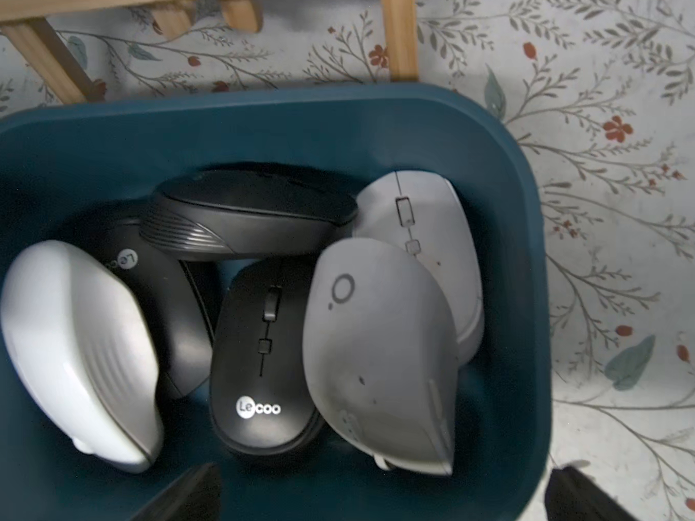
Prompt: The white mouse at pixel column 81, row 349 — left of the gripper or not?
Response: yes

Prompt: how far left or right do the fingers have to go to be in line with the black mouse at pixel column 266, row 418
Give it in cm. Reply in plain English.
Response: For the black mouse at pixel column 266, row 418: 5.7 cm to the left.

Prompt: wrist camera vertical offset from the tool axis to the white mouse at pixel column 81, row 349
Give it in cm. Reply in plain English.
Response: Looks like 0.3 cm up.

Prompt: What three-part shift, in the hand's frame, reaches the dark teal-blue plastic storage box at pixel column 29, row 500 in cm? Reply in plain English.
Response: 14.9 cm to the left, 5.0 cm down and 2.7 cm forward, gripper frame.

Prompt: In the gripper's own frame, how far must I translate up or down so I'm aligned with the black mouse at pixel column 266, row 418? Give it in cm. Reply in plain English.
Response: In the gripper's own frame, the vertical correction needed to align with the black mouse at pixel column 266, row 418 is 3.3 cm down.

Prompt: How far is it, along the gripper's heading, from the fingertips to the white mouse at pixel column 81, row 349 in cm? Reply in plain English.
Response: 5.2 cm or so.

